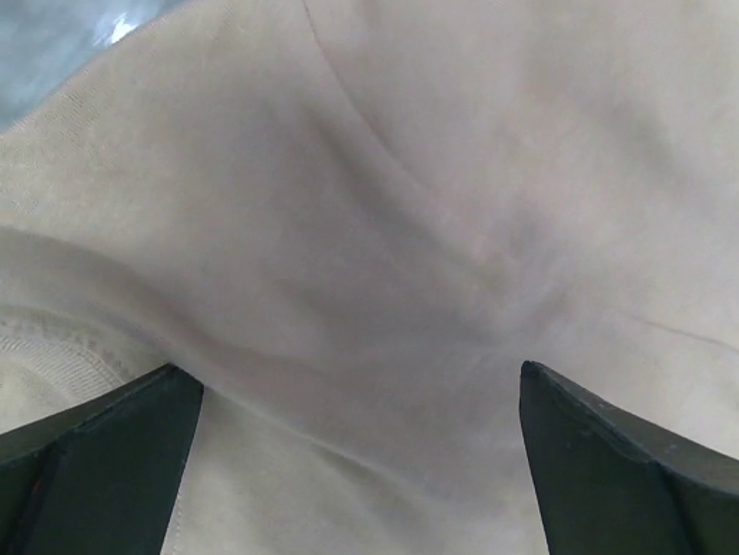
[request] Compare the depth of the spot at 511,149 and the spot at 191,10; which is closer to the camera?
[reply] spot at 191,10
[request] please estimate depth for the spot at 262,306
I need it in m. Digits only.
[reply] 0.146
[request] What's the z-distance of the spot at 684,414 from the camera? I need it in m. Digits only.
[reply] 0.184
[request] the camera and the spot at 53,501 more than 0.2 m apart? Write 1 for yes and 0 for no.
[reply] 0
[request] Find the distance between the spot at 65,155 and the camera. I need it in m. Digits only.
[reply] 0.129
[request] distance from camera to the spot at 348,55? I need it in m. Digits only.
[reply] 0.136
